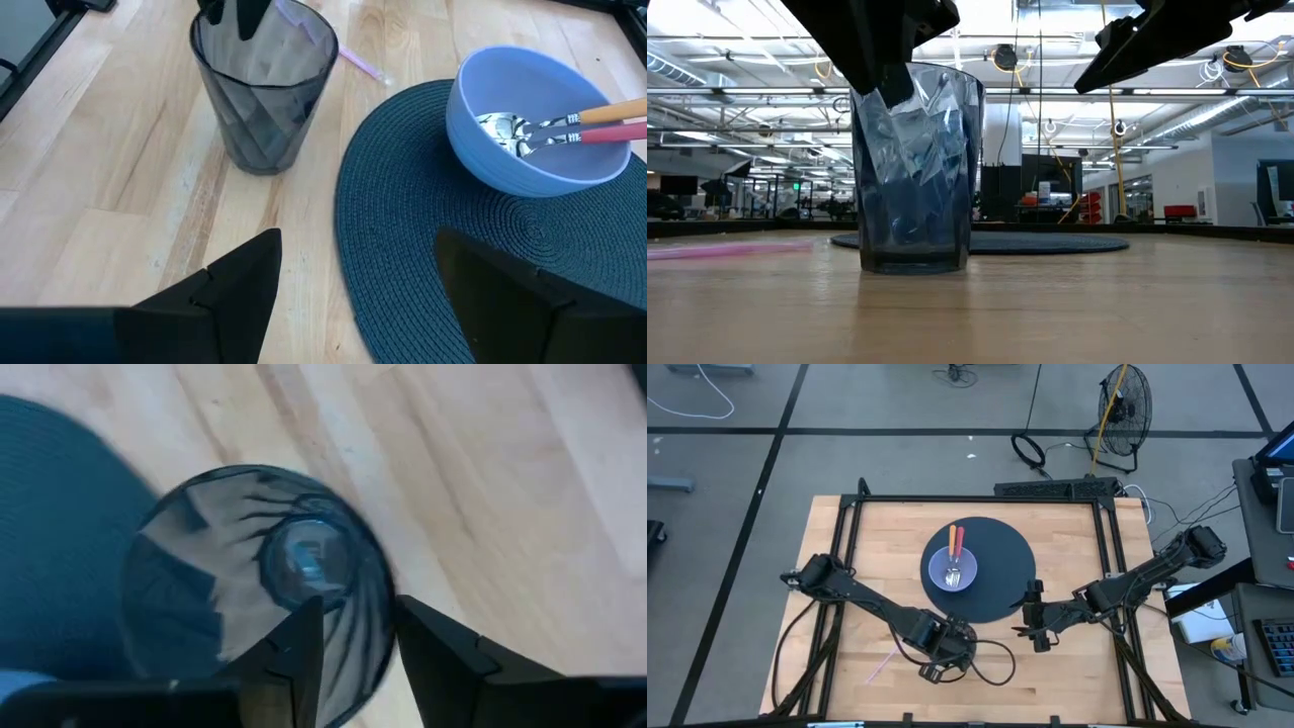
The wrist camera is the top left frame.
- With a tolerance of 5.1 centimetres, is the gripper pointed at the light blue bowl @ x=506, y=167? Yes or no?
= no
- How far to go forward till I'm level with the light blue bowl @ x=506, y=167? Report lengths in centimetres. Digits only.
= 13.9
